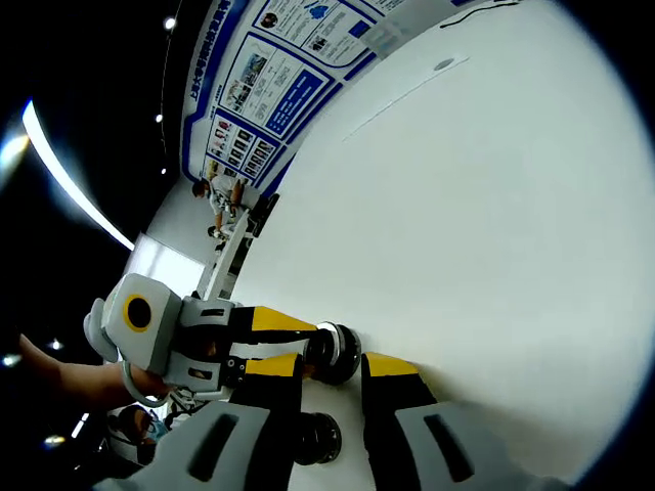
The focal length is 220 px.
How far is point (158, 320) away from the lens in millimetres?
117

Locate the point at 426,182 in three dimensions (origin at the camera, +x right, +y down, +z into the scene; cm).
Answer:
(7.2, -5.4, 14.9)

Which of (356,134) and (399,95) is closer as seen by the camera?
(399,95)

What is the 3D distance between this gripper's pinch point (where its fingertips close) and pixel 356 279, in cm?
6.0

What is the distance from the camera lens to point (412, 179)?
0.164 metres

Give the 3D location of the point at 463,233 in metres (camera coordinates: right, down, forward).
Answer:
(0.074, -0.011, 0.106)

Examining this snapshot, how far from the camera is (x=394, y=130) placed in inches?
9.14

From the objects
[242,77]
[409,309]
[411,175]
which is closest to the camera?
[409,309]

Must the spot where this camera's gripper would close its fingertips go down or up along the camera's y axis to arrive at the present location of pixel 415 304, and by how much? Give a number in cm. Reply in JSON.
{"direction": "up", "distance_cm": 3.3}

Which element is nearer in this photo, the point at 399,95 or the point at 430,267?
the point at 430,267

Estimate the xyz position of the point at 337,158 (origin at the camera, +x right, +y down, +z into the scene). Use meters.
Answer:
(0.010, -0.169, 0.359)

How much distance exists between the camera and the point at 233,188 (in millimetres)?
2091

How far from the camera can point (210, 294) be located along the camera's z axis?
175.6cm

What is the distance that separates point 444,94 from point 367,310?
0.247m

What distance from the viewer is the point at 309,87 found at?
1.739m

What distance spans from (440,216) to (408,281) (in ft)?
0.154

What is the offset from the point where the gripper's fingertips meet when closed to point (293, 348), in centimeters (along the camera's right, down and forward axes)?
(-4.2, 3.1, 7.0)

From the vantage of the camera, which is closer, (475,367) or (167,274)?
(475,367)

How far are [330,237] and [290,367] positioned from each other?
6.73 inches

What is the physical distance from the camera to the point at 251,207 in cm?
228.8

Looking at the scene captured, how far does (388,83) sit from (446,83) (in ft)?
0.805

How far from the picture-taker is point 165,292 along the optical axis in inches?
5.24

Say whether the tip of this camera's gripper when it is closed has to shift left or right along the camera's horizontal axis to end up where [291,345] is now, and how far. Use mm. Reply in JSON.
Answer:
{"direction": "left", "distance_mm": 44}

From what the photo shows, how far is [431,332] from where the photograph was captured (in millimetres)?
97

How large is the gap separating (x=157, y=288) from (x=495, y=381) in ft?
0.715

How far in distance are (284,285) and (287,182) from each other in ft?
1.547

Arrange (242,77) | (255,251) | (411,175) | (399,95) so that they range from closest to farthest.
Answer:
1. (411,175)
2. (399,95)
3. (255,251)
4. (242,77)
